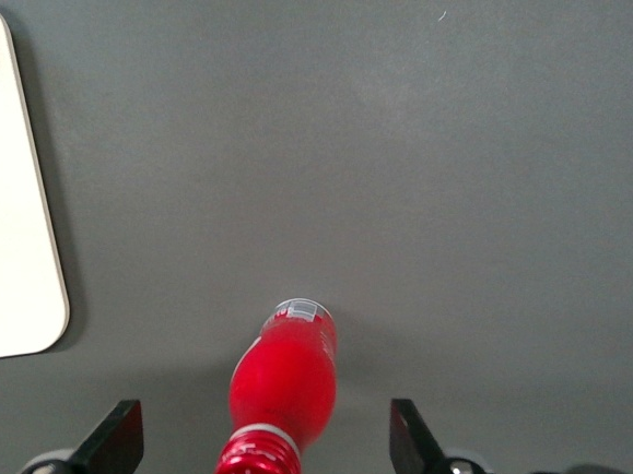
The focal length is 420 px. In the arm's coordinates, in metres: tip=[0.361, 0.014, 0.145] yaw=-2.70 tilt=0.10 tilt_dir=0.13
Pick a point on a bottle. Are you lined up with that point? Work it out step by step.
Bottle: pixel (284, 381)
Spot straight below the gripper: (261, 407)
Offset right in the picture ≈ 0.006 m
Offset up in the picture ≈ 0.001 m
Picture right, in the arm's axes = (cos(yaw), sin(yaw)) = (cos(-2.70), sin(-2.70)) = (-0.904, -0.427)
Picture up, in the arm's axes = (-sin(yaw), cos(yaw)) = (0.427, -0.904)
Move = offset right × picture right + offset up × picture up = 0.006 × (-0.904, -0.427) + 0.001 × (0.427, -0.904) = (-0.005, -0.003) m
Target = tip + move = (0.361, 0.014) + (-0.005, -0.003) = (0.356, 0.011) m
Length of the move = √((-0.005)² + (-0.003)²) = 0.006 m
Lined up (within 0.02 m)? 0.006 < 0.02, so yes
